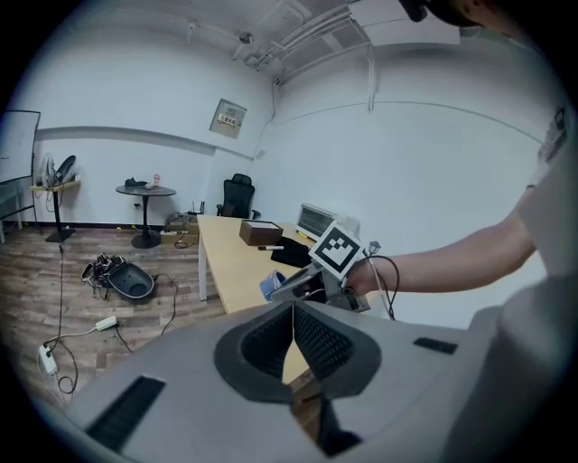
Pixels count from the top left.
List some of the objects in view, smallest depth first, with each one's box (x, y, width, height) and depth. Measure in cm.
- blue cup: [259, 270, 27, 32], 28.1 cm
- brown wooden box: [239, 220, 44, 26], 63.8 cm
- black cloth: [271, 237, 41, 31], 68.5 cm
- black office chair: [217, 174, 44, 46], 208.0 cm

